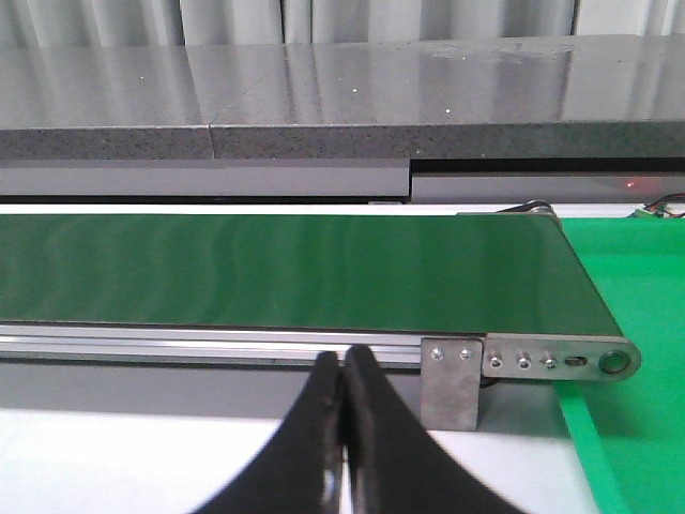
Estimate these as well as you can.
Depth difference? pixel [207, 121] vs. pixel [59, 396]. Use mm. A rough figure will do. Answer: 226
